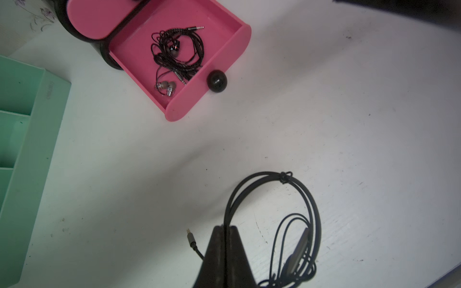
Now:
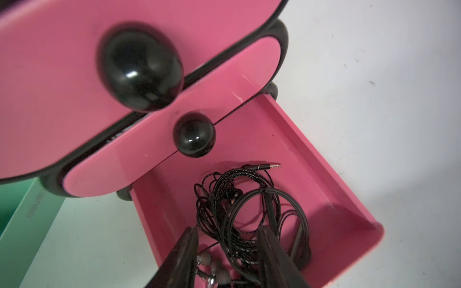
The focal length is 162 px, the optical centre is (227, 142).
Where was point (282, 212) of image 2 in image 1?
[207, 50]
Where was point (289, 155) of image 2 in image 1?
[208, 19]
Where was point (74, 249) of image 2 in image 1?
[84, 115]
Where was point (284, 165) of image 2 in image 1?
[205, 26]
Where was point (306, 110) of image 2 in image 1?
out of view
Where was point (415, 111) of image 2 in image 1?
out of view
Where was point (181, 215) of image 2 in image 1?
[147, 68]
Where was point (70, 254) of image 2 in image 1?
[83, 118]
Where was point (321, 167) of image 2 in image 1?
[219, 10]
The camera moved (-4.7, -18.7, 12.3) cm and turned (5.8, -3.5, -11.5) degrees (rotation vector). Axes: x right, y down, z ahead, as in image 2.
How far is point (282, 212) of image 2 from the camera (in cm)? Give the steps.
Match in image 1: (207, 50)
Lens distortion: small, but non-square pixels can throw off triangulation
Depth by eye ~ 16.6 cm
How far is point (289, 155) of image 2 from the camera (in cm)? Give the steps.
Match in image 1: (208, 19)
Lens distortion: small, but non-square pixels can throw off triangulation
Depth by eye ~ 18.0 cm
